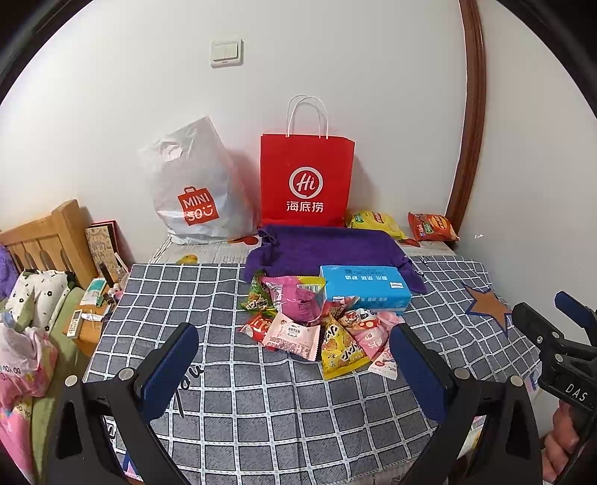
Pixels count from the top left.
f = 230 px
What depth would a depth sensor at the camera report for the spot at column 205, row 90? In cm, please. Answer in a sentence.
It's 46.4 cm away.
Where along the depth axis is the spot at column 125, row 358, counting from the camera? In cm, please. Tell me briefly.
Around 25.7 cm.
If you stretched a string from the spot at column 125, row 358 straight to the spot at column 363, row 237, how long would it be? In cm, please. Tell me briefly.
Close to 60.8 cm.
Kindly provide the distance between the spot at column 427, row 197 and the spot at column 205, row 90. In cm, please. Answer in a sentence.
I get 78.8 cm.
Checking: how far is the spot at column 245, row 379 from the spot at column 120, row 163? In cm, please. Tell me briefly.
roughly 73.9 cm
